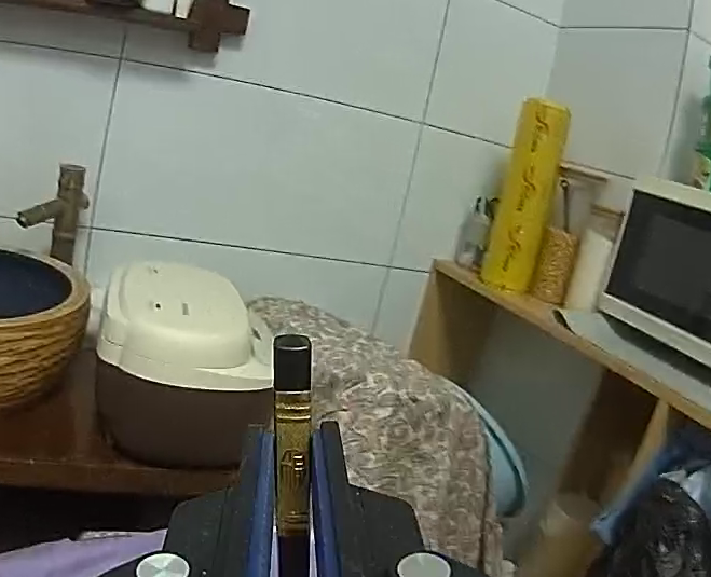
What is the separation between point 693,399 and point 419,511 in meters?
0.42

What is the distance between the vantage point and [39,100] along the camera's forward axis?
3.181 ft

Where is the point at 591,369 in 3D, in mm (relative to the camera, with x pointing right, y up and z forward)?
(443, -151, 1179)

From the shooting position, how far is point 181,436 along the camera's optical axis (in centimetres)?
72.7

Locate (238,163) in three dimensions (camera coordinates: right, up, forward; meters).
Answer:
(-0.205, 0.222, 1.147)

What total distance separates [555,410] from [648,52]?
0.71 m

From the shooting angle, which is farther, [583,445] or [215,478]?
[583,445]

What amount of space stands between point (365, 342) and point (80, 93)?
625 millimetres

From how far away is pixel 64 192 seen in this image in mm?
946

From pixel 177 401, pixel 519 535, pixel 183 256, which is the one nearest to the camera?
pixel 177 401

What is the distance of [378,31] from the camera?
1176 millimetres

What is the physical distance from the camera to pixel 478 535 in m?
1.00

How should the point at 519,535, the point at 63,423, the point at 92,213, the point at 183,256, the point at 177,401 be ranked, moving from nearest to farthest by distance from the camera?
the point at 177,401 → the point at 63,423 → the point at 92,213 → the point at 183,256 → the point at 519,535

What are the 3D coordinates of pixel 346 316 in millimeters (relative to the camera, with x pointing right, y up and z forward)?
(-17, -56, 1332)

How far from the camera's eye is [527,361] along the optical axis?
135.5 centimetres

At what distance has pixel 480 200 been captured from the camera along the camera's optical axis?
1.37m

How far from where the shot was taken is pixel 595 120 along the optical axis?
1.23m

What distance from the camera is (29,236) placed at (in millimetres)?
1023

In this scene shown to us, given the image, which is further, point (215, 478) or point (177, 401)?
point (215, 478)

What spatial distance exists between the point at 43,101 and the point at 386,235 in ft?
2.28

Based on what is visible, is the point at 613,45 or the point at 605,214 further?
the point at 613,45

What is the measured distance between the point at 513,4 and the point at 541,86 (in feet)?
0.62

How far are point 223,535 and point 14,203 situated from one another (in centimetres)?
108.3
